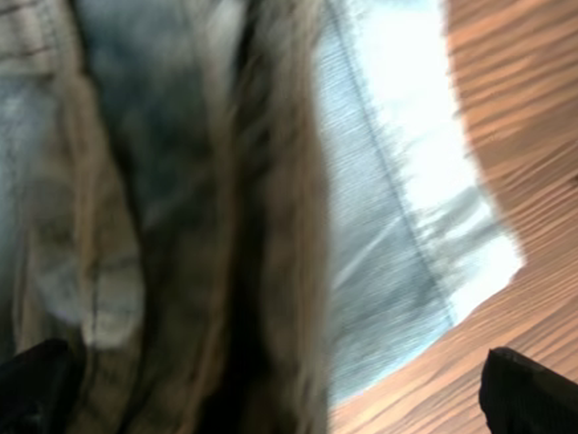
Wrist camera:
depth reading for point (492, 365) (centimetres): 9
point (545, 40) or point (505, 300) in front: point (545, 40)
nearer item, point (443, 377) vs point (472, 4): point (472, 4)
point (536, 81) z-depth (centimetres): 20
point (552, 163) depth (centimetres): 21
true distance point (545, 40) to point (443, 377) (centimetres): 18
